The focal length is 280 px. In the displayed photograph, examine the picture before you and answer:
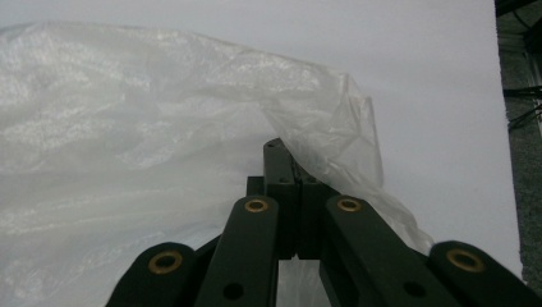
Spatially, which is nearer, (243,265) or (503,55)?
(243,265)

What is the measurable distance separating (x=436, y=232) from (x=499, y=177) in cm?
3.7

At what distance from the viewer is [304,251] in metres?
0.082

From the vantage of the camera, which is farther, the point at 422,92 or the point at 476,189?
the point at 422,92

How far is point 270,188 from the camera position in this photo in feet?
0.268

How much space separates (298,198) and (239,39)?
10.3cm

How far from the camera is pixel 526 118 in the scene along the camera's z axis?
2.818ft

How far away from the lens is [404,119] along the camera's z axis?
123 mm

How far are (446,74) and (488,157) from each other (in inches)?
1.74

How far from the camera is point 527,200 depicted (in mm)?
759

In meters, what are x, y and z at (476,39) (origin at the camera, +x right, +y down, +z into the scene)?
(0.106, -0.059, 0.142)

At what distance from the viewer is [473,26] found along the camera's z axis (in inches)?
5.72

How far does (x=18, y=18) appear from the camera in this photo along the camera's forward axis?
0.535 ft

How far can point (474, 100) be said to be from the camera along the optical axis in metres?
0.126

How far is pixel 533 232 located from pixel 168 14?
0.983 metres

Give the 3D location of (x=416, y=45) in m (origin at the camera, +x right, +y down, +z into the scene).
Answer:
(0.075, -0.055, 0.141)

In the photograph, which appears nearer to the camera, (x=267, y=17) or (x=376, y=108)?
(x=376, y=108)

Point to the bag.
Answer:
[192,115]
